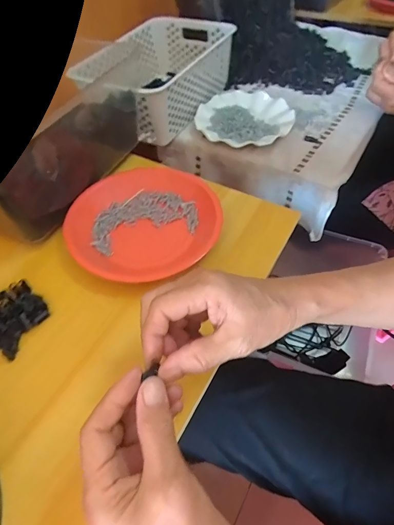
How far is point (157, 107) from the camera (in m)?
0.622
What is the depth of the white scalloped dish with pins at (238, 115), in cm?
64.6
